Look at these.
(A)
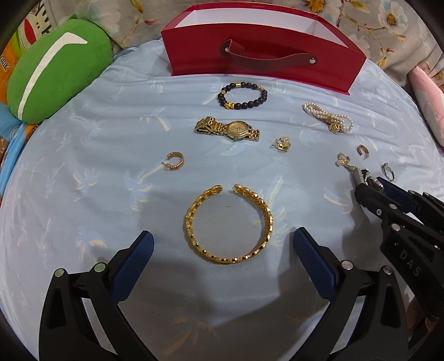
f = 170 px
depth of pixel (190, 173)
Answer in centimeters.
14 cm.

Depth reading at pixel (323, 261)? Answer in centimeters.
7 cm.

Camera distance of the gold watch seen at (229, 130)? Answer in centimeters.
16 cm.

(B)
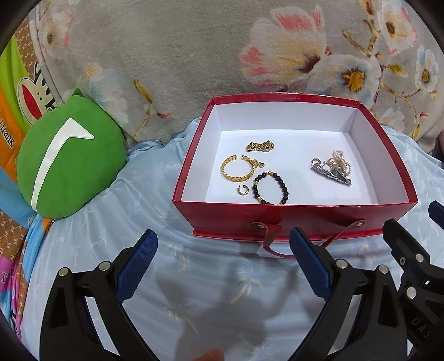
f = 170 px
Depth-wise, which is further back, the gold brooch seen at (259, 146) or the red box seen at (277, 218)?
The gold brooch.

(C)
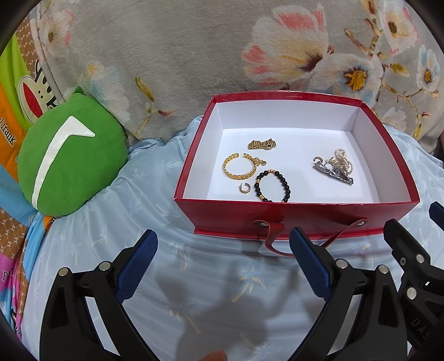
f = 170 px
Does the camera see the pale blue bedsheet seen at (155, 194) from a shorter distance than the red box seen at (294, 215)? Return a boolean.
False

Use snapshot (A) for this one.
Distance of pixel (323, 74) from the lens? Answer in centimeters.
21 cm.

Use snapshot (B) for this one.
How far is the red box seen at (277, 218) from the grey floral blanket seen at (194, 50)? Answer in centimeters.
32 cm.

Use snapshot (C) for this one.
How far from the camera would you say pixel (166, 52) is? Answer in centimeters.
25 cm.

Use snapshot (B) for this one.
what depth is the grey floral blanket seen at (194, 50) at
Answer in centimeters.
25 cm.

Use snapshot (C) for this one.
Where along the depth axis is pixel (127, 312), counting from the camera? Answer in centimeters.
15 cm.

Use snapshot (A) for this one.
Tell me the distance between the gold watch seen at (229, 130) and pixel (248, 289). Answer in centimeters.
14 cm.

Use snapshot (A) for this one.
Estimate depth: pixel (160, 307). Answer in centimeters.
9 cm.

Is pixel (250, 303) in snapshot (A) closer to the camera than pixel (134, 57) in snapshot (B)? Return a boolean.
True

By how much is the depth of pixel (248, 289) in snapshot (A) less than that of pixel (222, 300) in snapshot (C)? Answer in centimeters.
7 cm.

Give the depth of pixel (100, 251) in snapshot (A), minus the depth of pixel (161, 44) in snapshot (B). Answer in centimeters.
-13 cm.

